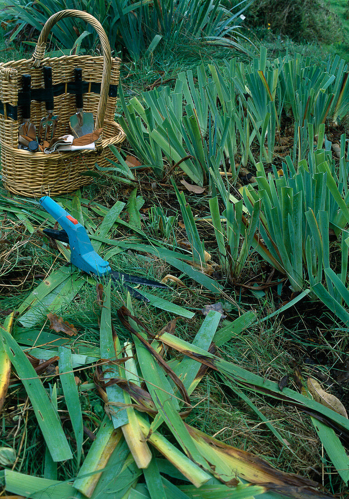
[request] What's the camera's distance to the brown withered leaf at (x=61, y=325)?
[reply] 1.08 m
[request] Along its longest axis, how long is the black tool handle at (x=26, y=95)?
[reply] 0.11 m
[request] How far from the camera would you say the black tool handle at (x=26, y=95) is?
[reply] 1.41 m
